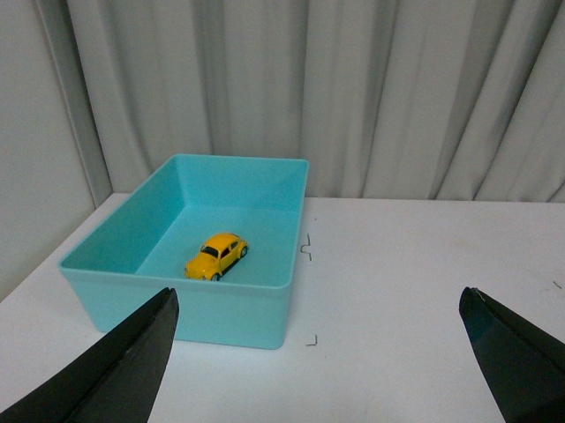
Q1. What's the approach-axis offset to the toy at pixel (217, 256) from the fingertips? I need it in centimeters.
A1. The toy at pixel (217, 256) is 28.7 cm ahead.

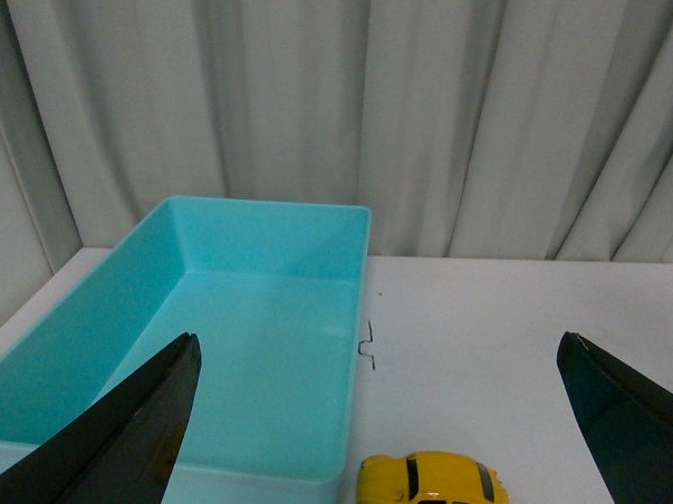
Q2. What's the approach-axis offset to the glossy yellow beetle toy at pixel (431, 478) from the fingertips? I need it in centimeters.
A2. The glossy yellow beetle toy at pixel (431, 478) is 10.1 cm ahead.

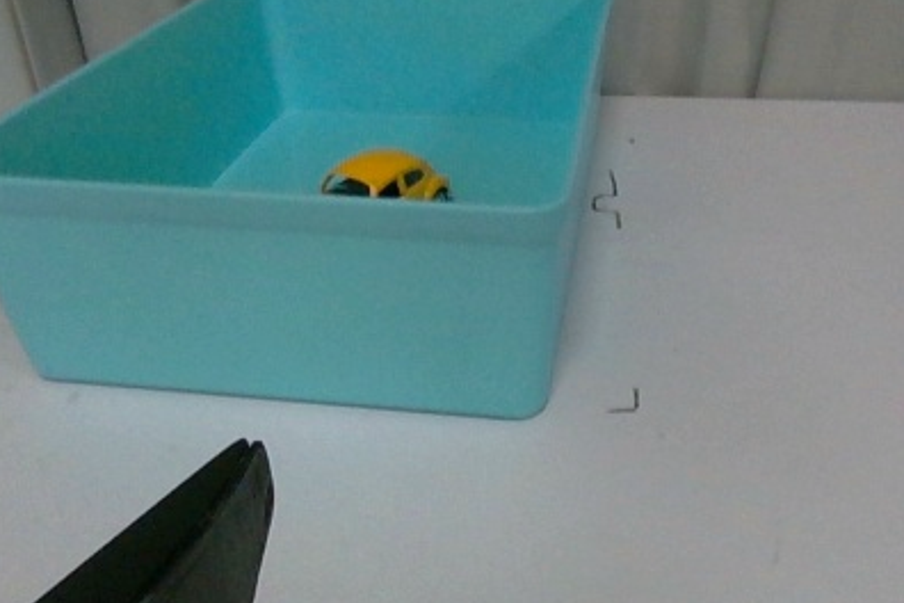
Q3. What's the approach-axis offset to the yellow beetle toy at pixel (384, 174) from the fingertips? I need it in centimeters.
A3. The yellow beetle toy at pixel (384, 174) is 37.5 cm ahead.

